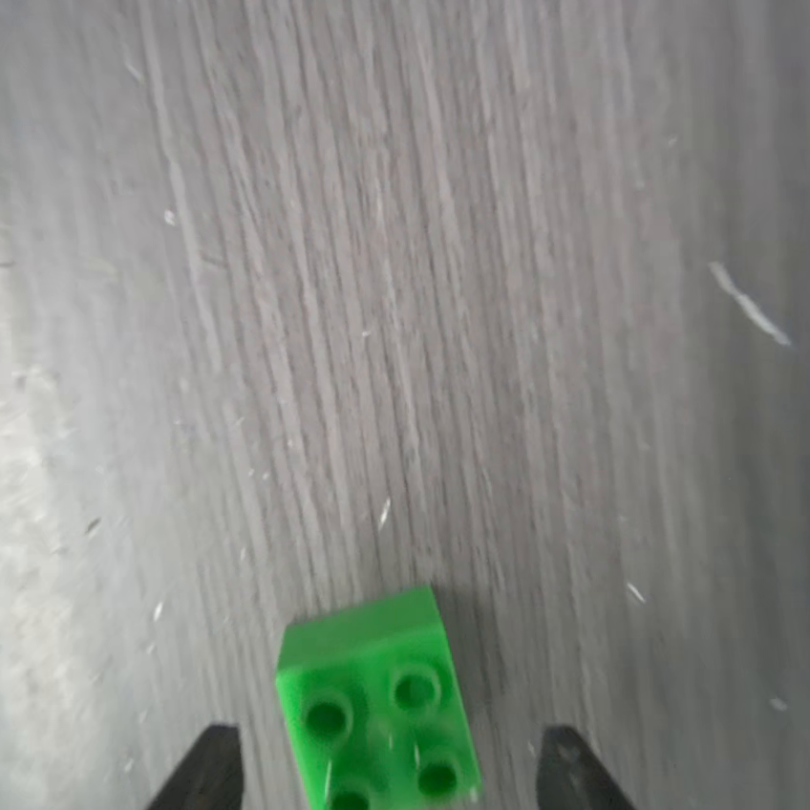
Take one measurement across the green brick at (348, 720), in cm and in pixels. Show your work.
True size ≈ 3.0 cm
Edge pixels: (290, 737), (456, 690)
Size in pixels = √((456 − 290)² + (737 − 690)²) = 173 px
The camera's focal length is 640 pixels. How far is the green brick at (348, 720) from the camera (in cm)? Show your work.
Depth = focal length × true size / size in pixels = 640 × 3.0 / 173 = 11.1 cm
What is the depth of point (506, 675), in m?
0.136
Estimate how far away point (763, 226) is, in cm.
13.1
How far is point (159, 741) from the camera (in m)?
0.132
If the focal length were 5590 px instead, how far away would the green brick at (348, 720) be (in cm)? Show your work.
Depth = focal length × true size / size in pixels = 5590 × 3.0 / 173 = 96.9 cm
